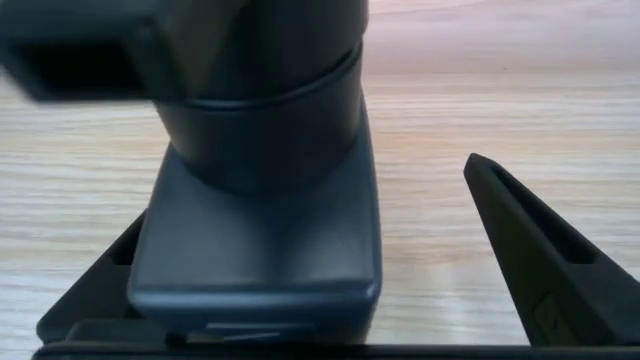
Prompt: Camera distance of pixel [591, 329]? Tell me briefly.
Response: The camera sees pixel [591, 329] at a depth of 6.6 centimeters.

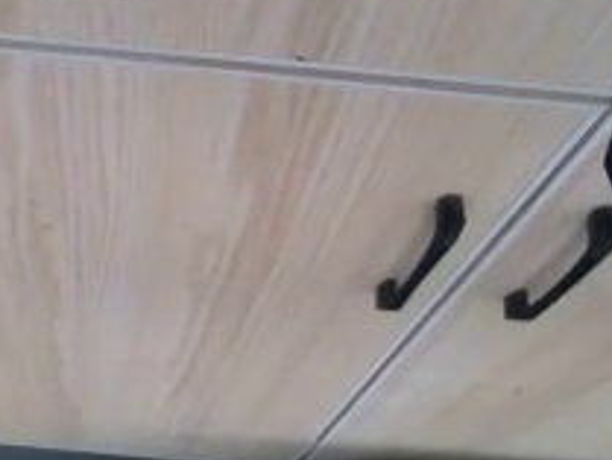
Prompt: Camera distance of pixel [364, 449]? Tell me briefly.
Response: The camera sees pixel [364, 449] at a depth of 89.6 centimeters.

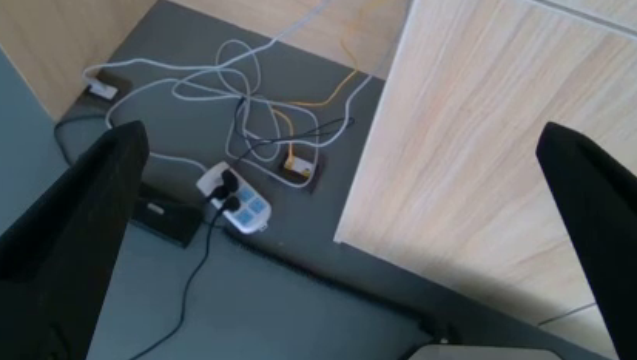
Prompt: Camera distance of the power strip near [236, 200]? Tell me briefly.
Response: The camera sees the power strip near [236, 200] at a depth of 103.5 centimeters.

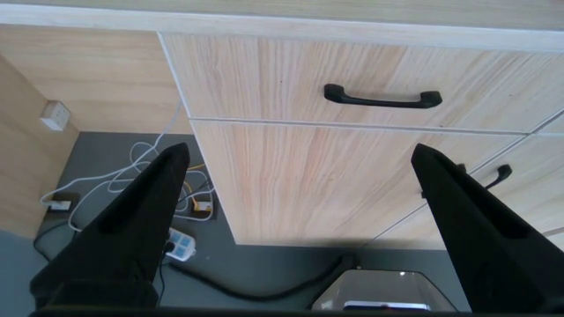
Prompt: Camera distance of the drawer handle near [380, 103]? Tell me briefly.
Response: The camera sees the drawer handle near [380, 103] at a depth of 30.2 centimeters.

